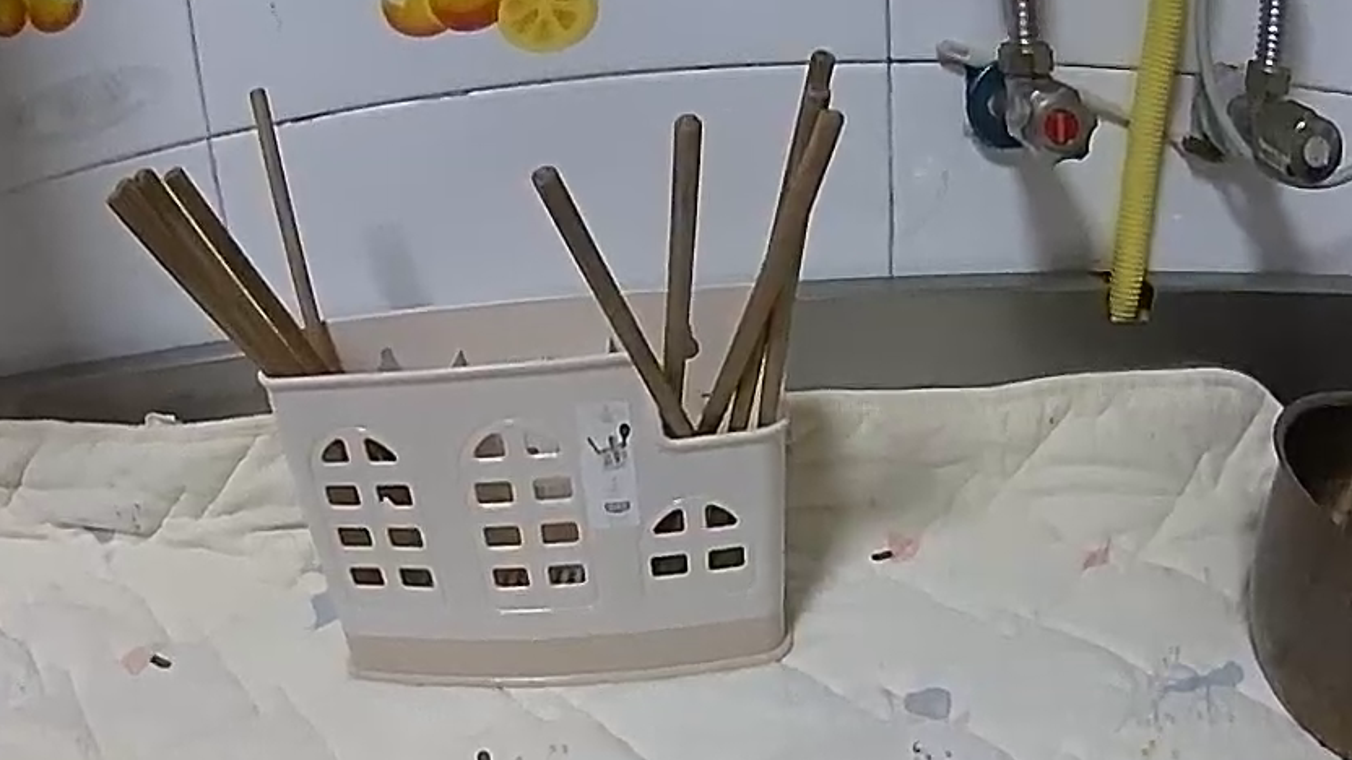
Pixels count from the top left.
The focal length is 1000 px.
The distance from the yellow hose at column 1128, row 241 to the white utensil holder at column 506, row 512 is 0.331 metres.
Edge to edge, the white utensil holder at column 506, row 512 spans 0.187 metres.
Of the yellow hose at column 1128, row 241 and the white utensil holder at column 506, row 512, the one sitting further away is the yellow hose.
